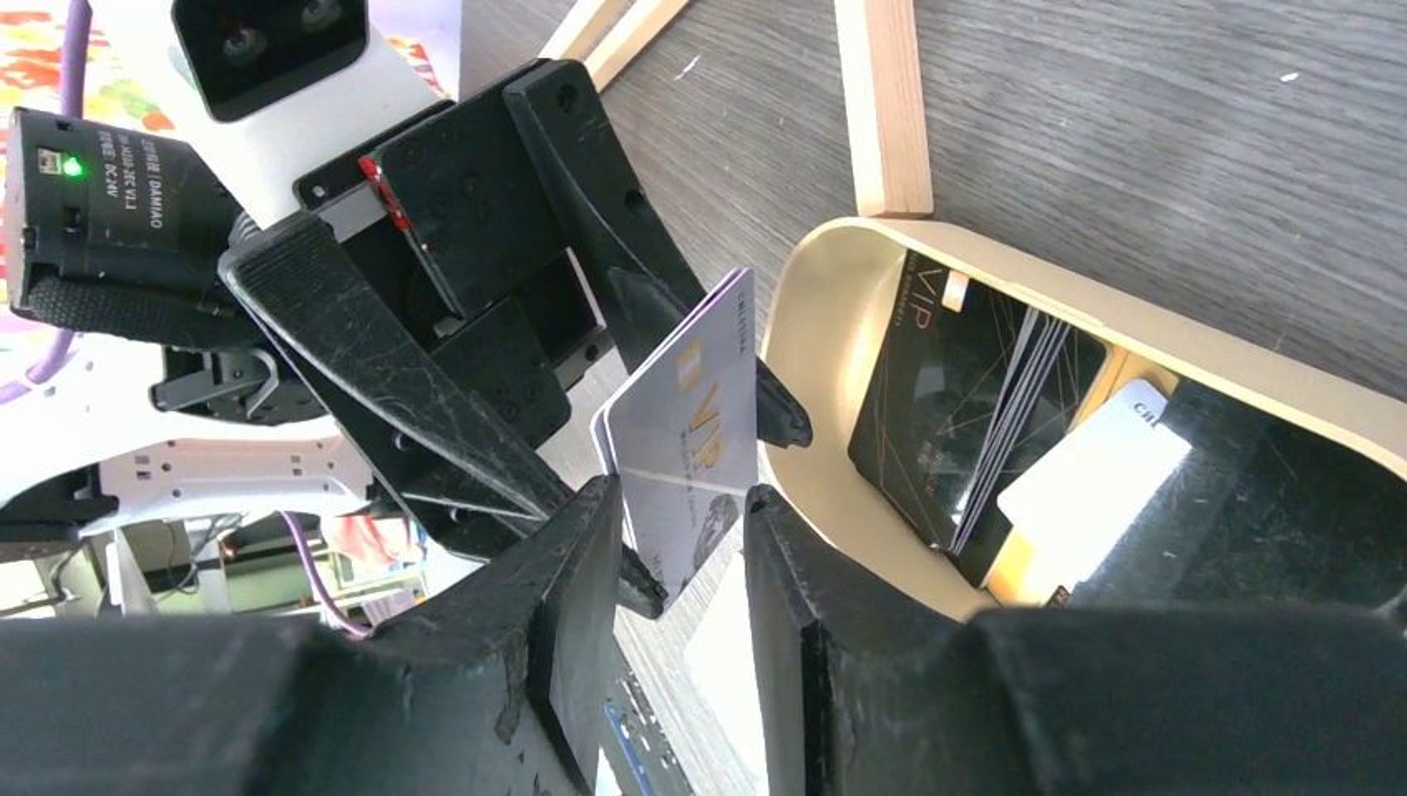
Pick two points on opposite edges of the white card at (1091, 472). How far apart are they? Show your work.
True size ≈ 2.5 cm
Opposite edges: (1062, 439), (1133, 520)
Size in the image = √((1133 − 1062)² + (520 − 439)²) = 108 px
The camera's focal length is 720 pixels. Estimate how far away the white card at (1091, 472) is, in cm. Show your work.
Depth = focal length × true size ÷ size in the image = 720 × 2.5 ÷ 108 = 16.7 cm
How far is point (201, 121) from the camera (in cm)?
16.0
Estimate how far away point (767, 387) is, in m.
0.191
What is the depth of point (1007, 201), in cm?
21.0
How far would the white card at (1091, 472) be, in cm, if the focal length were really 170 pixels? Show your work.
Depth = focal length × true size ÷ size in the image = 170 × 2.5 ÷ 108 = 3.9 cm
